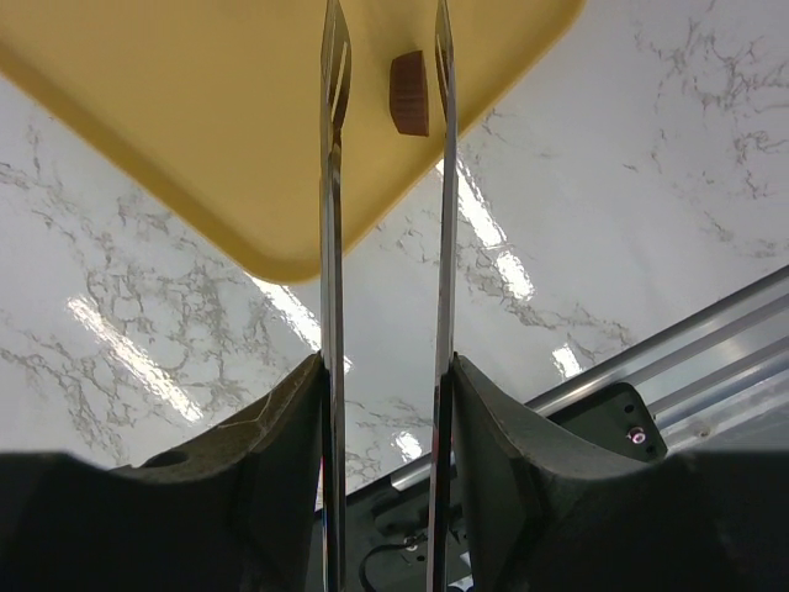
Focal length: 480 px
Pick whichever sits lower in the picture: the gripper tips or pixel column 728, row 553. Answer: Pixel column 728, row 553 is lower in the picture.
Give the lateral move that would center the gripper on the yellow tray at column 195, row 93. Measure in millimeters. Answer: 91mm left, approximately.
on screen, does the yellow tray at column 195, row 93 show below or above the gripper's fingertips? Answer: In the image, the yellow tray at column 195, row 93 is above the gripper's fingertips.
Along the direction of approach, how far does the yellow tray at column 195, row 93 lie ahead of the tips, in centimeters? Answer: I'd say 14.1cm.
